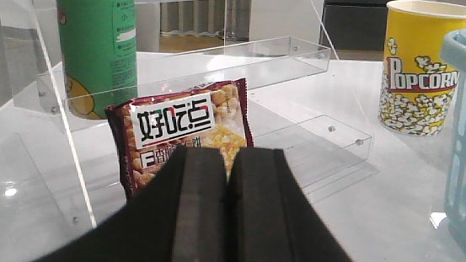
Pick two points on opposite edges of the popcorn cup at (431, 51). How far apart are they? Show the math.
Physical size: about 19.2 cm
Endpoints: (425, 135), (435, 1)
Size in the image = sqrt((435 - 425)^2 + (135 - 1)^2) = 134 px
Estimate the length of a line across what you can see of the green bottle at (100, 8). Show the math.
Physical size: about 6.3 cm
Endpoints: (58, 11), (134, 6)
Size in the image = sqrt((134 - 58)^2 + (11 - 6)^2) = 76 px
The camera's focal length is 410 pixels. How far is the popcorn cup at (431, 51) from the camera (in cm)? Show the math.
Distance = focal length * physical size / size in the image = 410 * 19.2 / 134 = 58.7 cm
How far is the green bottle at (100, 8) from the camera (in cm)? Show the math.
Distance = focal length * physical size / size in the image = 410 * 6.3 / 76 = 34.0 cm
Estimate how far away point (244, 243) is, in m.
0.074
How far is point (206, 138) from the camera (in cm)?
38.1
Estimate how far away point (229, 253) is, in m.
0.075
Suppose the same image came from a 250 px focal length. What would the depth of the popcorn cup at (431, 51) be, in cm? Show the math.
Distance = focal length * physical size / size in the image = 250 * 19.2 / 134 = 35.8 cm
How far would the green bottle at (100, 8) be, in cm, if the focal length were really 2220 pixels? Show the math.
Distance = focal length * physical size / size in the image = 2220 * 6.3 / 76 = 184.0 cm
